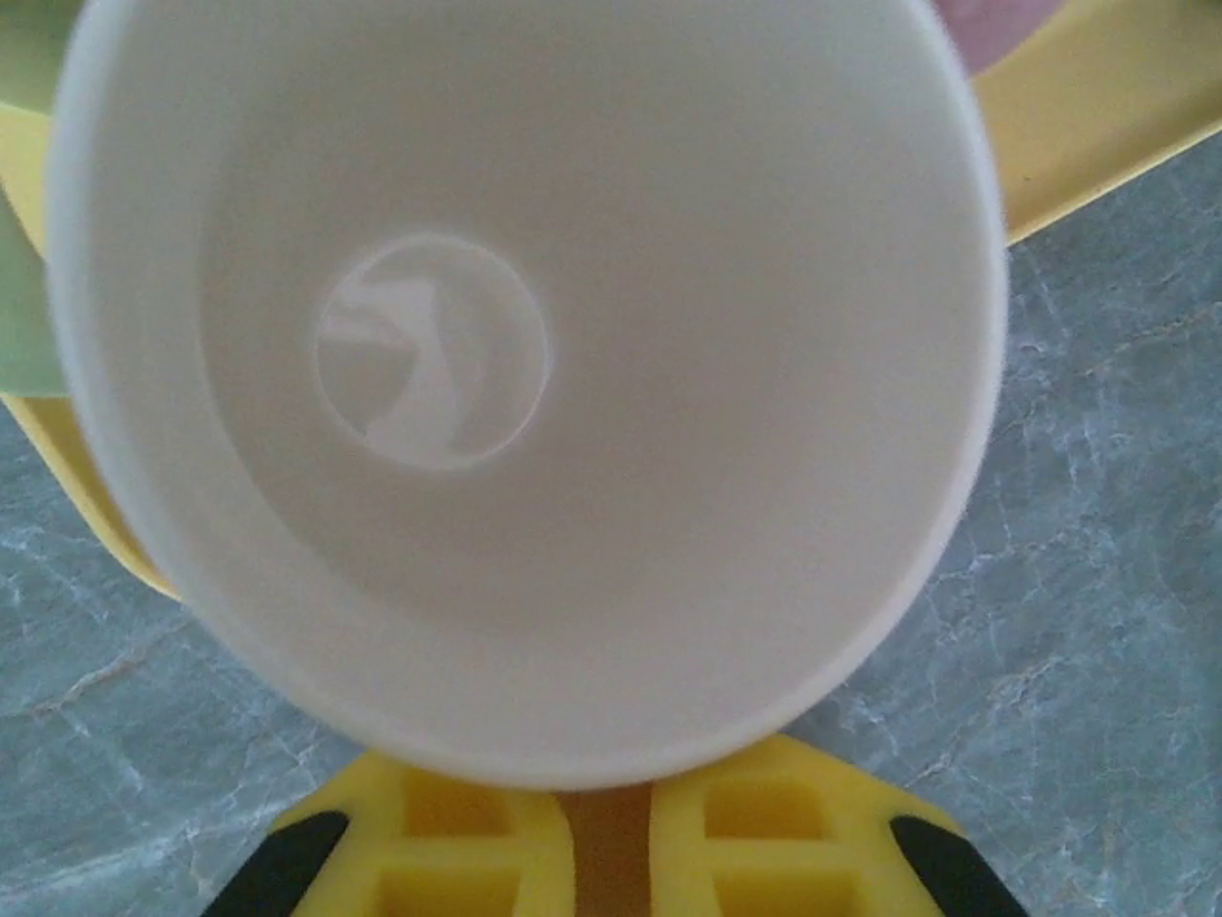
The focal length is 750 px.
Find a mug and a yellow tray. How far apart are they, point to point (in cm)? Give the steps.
Mug: pixel (531, 352), depth ~ 13.9 cm
Yellow tray: pixel (1114, 90), depth ~ 18.9 cm
Gap across the image ~ 16.1 cm
Depth gap = 18.9 - 13.9 = 5.0 cm
Straight-line distance = sqrt(gap across the image**2 + depth gap**2) = sqrt(16.1**2 + 5.0**2) = 16.9 cm
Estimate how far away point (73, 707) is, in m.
0.15
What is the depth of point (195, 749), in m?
0.16
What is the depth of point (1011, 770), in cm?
21.7
